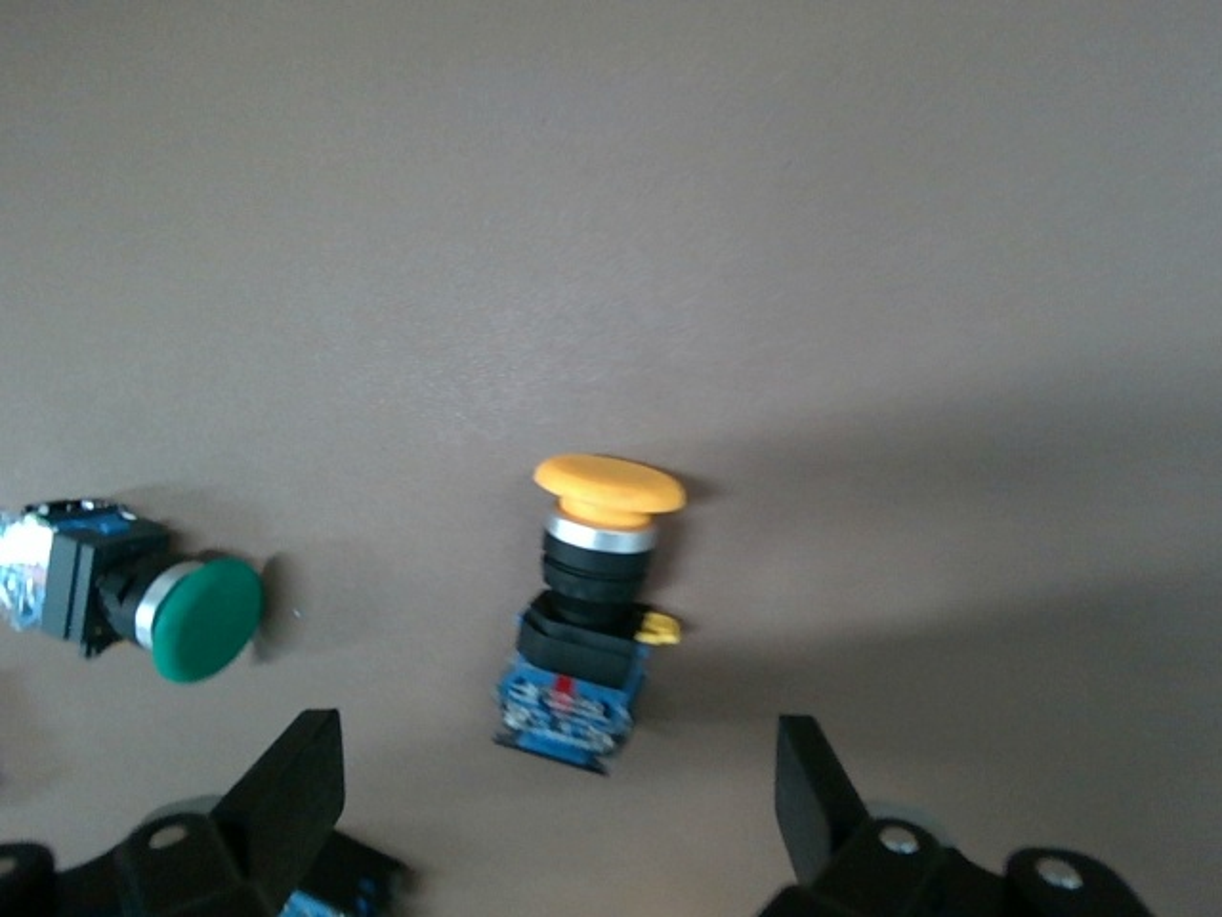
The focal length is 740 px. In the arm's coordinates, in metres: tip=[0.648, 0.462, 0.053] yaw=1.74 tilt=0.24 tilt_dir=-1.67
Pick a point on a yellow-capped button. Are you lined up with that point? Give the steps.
Yellow-capped button: pixel (604, 491)
Where the gripper would land: (597, 686)
Error right in the image: about 0.003 m
Error up in the image: about 0.050 m
Image right, in the arm's axes = (cos(yaw), sin(yaw)) = (cos(1.74), sin(1.74)) = (-0.168, 0.986)
Image up, in the arm's axes = (-sin(yaw), cos(yaw)) = (-0.986, -0.168)
Move = error right * image right + error up * image up = 0.003 * (-0.168, 0.986) + 0.050 * (-0.986, -0.168) = (-0.050, -0.005) m
Target = tip + move = (0.648, 0.462) + (-0.050, -0.005) = (0.598, 0.457) m
Distance to move = sqrt((-0.050)^2 + (-0.005)^2) = 0.050 m
Lined up (within 0.02 m)? 0.050 >= 0.02, so no
